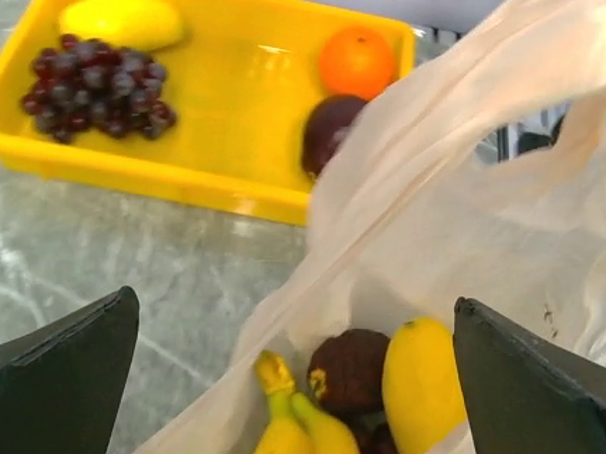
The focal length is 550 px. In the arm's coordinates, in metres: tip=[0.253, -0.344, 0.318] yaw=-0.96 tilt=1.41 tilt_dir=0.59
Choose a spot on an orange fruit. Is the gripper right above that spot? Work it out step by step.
Orange fruit: pixel (356, 63)
Where the gripper would land: (268, 447)
Error right in the image ≈ 0.066 m
Error up in the image ≈ 0.359 m
Image right, in the arm's axes = (cos(yaw), sin(yaw)) = (cos(-0.96), sin(-0.96)) = (0.574, -0.819)
Image up, in the arm's axes = (-sin(yaw), cos(yaw)) = (0.819, 0.574)
Move = error right × image right + error up × image up = 0.066 × (0.574, -0.819) + 0.359 × (0.819, 0.574) = (0.332, 0.152) m
Goal = tip + move = (0.253, -0.344) + (0.332, 0.152) = (0.585, -0.192) m
Length of the move = √(0.332² + 0.152²) = 0.365 m
Lined up (within 0.02 m)? 0.365 ≥ 0.02, so no
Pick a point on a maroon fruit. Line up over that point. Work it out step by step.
Maroon fruit: pixel (332, 118)
Where the gripper would land: (268, 447)
Error right in the image ≈ 0.041 m
Error up in the image ≈ 0.279 m
Image right, in the arm's axes = (cos(yaw), sin(yaw)) = (cos(-0.96), sin(-0.96)) = (0.574, -0.819)
Image up, in the arm's axes = (-sin(yaw), cos(yaw)) = (0.819, 0.574)
Move = error right × image right + error up × image up = 0.041 × (0.574, -0.819) + 0.279 × (0.819, 0.574) = (0.252, 0.127) m
Goal = tip + move = (0.253, -0.344) + (0.252, 0.127) = (0.505, -0.217) m
Length of the move = √(0.252² + 0.127²) = 0.282 m
Lined up to begin with (within 0.02 m)? 0.282 ≥ 0.02, so no
